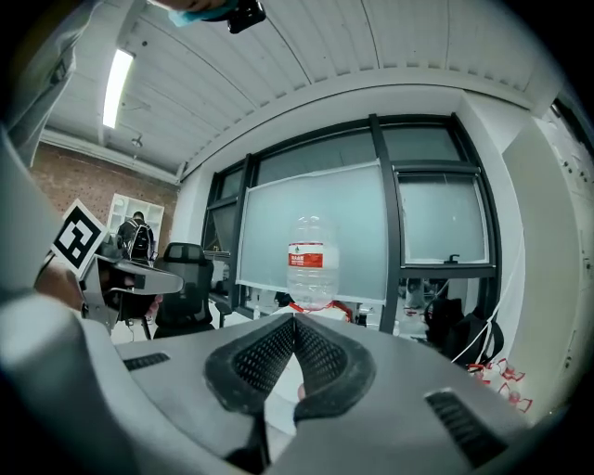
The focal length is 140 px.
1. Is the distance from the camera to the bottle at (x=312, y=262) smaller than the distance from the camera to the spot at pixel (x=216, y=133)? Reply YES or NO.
YES
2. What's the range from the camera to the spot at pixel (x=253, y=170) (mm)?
About 1782 millimetres.
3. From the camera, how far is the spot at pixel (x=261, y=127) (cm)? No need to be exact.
It's roughly 136 centimetres from the lens.
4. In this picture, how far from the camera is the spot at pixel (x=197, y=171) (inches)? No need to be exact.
Close to 79 inches.
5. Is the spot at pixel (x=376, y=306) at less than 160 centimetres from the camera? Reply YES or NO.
YES
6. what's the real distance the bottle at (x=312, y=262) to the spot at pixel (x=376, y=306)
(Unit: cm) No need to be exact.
Roughly 90 centimetres in a straight line.
